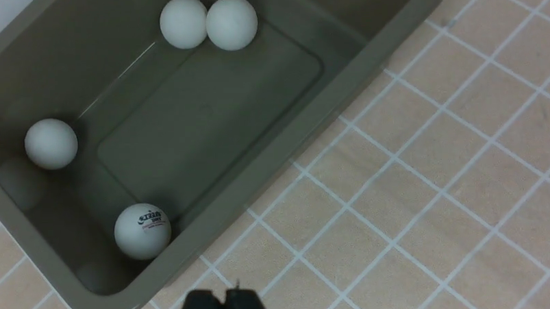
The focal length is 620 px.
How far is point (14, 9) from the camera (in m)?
0.457
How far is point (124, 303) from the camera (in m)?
0.342
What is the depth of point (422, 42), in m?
0.460
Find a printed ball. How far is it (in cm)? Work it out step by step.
Location: (141, 231)
Opposite edges: (122, 251), (162, 211)
Apparent size = √((162 - 122)² + (251 - 211)²) = 57 px
Physical size ≈ 3.9 cm
Depth = focal length × physical size / apparent size = 620 × 3.9 / 57 = 42.4 cm
